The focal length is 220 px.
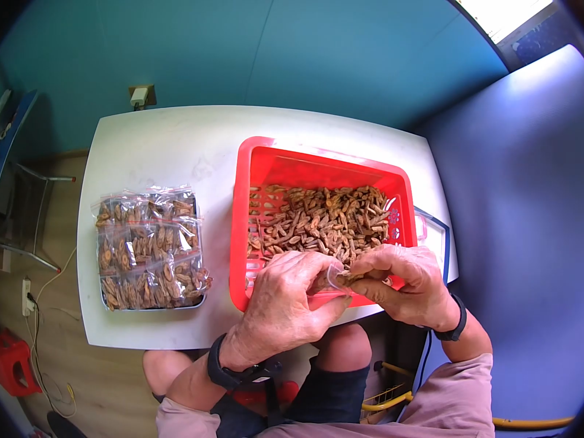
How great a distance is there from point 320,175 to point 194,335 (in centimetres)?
34.5

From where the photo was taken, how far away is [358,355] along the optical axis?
0.36 metres

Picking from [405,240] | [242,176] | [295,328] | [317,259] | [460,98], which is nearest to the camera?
[295,328]

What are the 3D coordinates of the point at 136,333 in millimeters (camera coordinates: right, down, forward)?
(-272, 200, 284)

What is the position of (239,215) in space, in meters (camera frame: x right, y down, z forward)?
(-0.061, -0.004, 0.256)

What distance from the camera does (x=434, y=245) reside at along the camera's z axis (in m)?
0.52

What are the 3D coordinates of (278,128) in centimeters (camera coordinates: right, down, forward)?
(-3.0, -19.5, 45.4)

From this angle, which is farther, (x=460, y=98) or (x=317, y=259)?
(x=460, y=98)

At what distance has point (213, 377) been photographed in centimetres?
18.9

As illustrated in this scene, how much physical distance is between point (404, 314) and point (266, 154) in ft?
0.85

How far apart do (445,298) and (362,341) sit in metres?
0.26

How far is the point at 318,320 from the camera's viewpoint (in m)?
0.20

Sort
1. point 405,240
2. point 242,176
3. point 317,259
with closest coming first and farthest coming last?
point 317,259, point 242,176, point 405,240

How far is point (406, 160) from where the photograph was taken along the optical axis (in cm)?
56.1

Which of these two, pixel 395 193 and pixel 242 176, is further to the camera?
pixel 395 193

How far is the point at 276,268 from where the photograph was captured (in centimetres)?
21.1

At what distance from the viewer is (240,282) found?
242 millimetres

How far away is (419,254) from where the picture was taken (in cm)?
18.1

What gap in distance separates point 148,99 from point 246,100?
0.985 feet

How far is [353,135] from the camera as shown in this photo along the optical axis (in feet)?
1.70

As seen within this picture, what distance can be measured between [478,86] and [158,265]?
0.91 meters

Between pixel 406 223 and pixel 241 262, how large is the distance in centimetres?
27.5

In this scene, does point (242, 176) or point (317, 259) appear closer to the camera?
point (317, 259)
